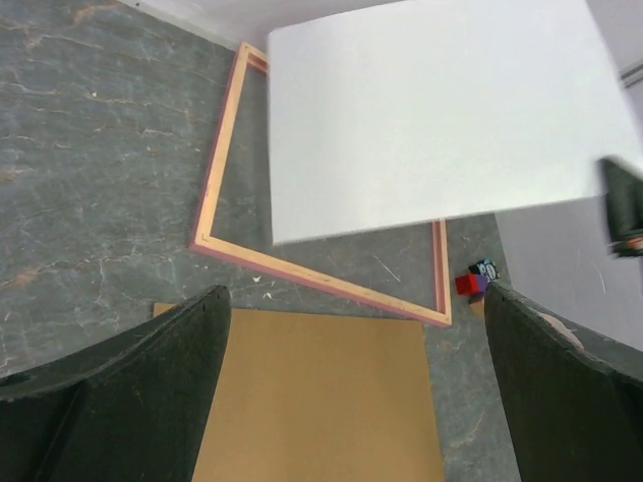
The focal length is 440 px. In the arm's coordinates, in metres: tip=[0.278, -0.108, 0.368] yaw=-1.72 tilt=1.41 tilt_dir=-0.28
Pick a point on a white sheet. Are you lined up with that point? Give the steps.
White sheet: at (451, 111)
Where the gripper would land if it went straight down: (108, 404)
Error right in the picture ≈ 0.232 m
Error up in the picture ≈ 0.310 m
Picture right, in the arm's axes = (cos(yaw), sin(yaw)) = (cos(-1.72), sin(-1.72)) = (-0.149, -0.989)
Picture up, in the arm's axes = (-sin(yaw), cos(yaw)) = (0.989, -0.149)
Move = error right · picture right + error up · picture up = 0.232 · (-0.149, -0.989) + 0.310 · (0.989, -0.149) = (0.272, -0.276) m
New position = tip + move = (0.278, -0.108) + (0.272, -0.276) = (0.550, -0.384) m
Length of the move = √(0.272² + (-0.276)²) = 0.388 m
Lined up (within 0.02 m)? 0.388 ≥ 0.02, so no
